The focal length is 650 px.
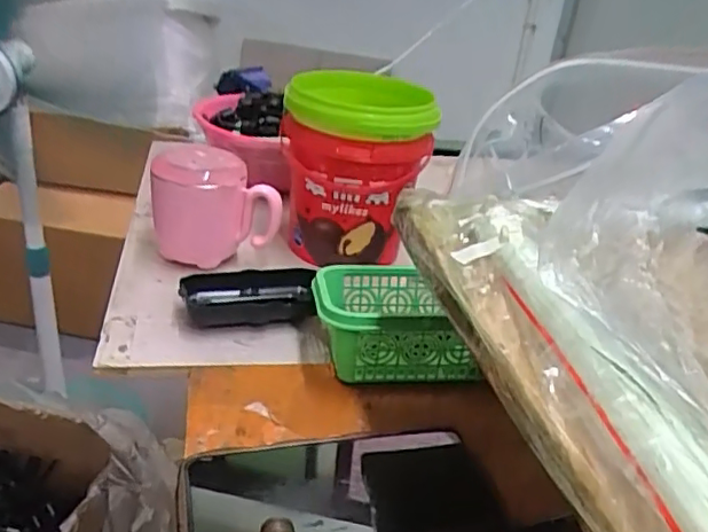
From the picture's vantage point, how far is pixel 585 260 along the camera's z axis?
27.9 cm

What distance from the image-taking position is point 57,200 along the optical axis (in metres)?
1.644

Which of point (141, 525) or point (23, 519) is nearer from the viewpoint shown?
point (141, 525)

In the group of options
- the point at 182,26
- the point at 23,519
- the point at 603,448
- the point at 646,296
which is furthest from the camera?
the point at 182,26

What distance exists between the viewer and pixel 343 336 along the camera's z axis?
1.379 ft

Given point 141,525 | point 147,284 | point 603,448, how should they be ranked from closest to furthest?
1. point 603,448
2. point 147,284
3. point 141,525

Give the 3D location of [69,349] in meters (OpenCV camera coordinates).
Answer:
(-0.689, 0.201, 1.567)

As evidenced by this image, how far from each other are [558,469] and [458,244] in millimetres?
150

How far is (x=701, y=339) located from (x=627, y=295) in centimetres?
3.6

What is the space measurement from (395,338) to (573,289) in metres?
0.182

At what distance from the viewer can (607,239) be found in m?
0.296

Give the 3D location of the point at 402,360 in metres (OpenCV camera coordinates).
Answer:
(0.033, 0.064, 0.438)

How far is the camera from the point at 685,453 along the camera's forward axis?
0.185 metres

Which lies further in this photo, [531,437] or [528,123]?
[528,123]

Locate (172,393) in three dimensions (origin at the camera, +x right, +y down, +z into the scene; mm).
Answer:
(-395, 278, 1409)

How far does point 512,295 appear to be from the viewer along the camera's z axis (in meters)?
0.287

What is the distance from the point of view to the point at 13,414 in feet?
2.501

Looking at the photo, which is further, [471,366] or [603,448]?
[471,366]

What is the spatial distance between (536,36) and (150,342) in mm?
1479

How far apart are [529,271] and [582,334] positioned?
55 millimetres

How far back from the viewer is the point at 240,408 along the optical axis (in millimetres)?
413

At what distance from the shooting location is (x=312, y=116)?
539 mm

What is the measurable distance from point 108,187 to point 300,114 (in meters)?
1.270
